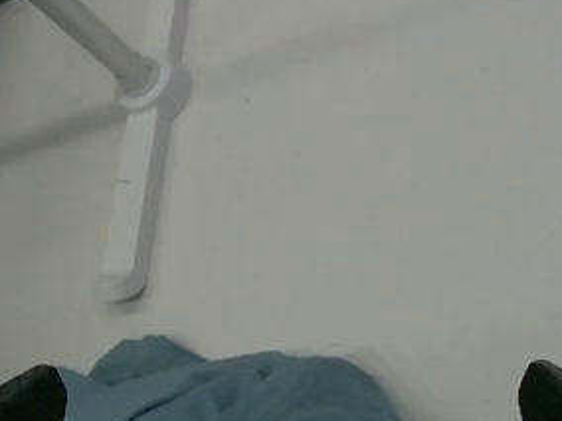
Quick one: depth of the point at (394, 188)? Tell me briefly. 0.521 m or so.
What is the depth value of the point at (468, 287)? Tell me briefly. Around 0.468 m.
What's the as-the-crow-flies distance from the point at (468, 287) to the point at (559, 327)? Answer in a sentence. That's roughly 0.059 m.
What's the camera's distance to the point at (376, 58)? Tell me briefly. 0.575 m or so.
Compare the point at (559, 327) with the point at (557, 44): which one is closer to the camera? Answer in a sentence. That would be the point at (559, 327).
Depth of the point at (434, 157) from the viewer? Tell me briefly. 0.518 m from the camera.
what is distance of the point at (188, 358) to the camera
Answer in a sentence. The camera is 0.522 m from the point at (188, 358).
